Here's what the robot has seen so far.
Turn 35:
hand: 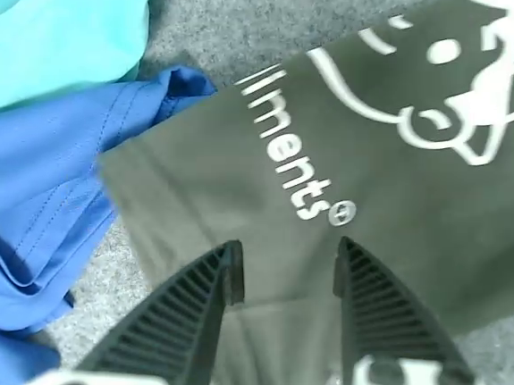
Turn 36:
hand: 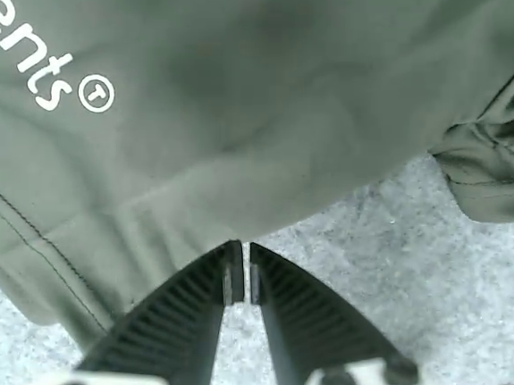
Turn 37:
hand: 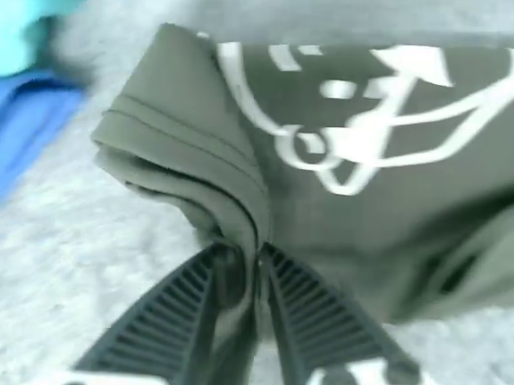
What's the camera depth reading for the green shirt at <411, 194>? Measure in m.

Around 0.186 m.

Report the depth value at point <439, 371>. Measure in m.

Around 0.233 m.

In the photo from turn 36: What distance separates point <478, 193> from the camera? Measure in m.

Around 0.164 m.

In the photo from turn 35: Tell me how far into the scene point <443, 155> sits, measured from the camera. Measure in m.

Around 0.183 m.

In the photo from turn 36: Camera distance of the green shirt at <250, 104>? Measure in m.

Around 0.155 m.

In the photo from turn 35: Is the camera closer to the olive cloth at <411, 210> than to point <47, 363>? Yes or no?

Yes.

